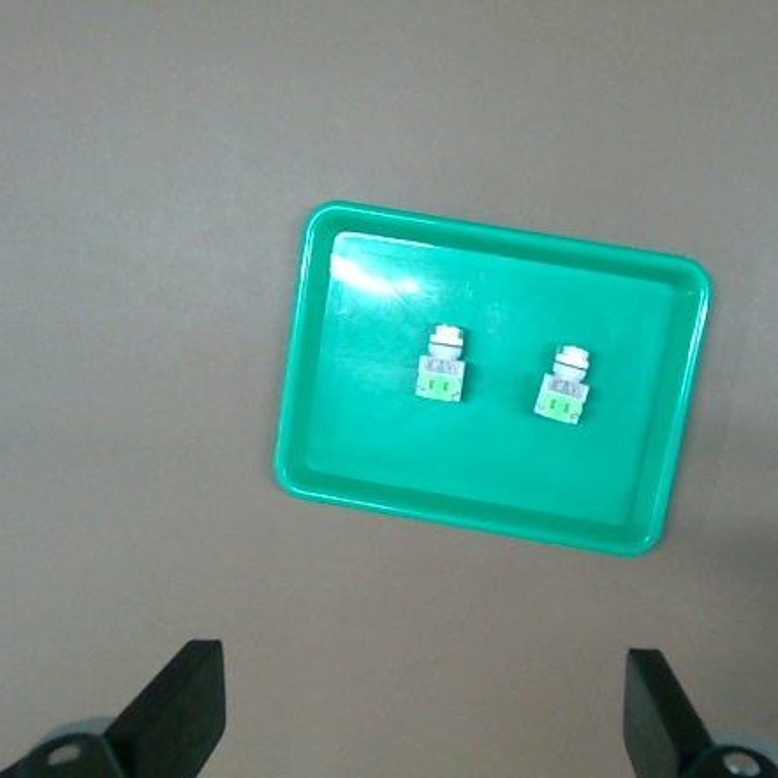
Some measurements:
Measured at the fingertips, my distance to the green tray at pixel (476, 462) is 44 centimeters.
